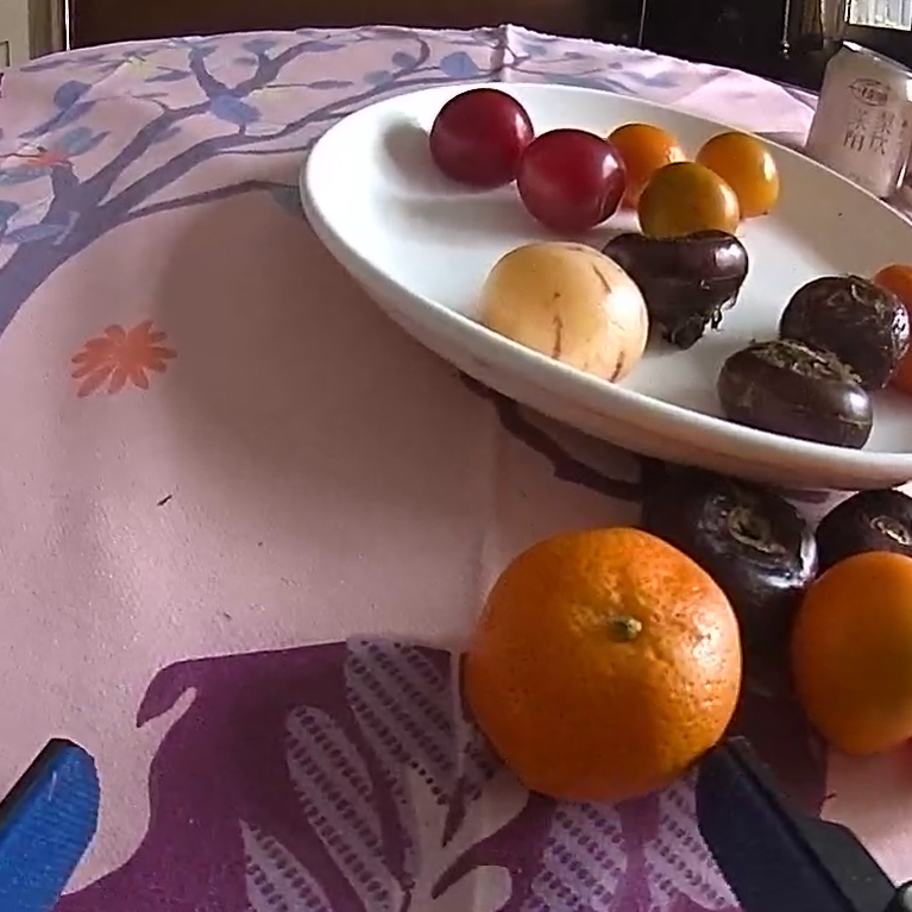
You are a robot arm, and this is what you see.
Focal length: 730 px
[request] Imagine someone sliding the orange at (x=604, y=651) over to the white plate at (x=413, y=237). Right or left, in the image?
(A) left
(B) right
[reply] (A)
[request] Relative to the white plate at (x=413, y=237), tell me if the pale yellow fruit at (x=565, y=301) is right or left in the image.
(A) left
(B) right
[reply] (B)
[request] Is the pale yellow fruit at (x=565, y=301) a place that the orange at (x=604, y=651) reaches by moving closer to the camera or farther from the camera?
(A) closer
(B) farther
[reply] (B)
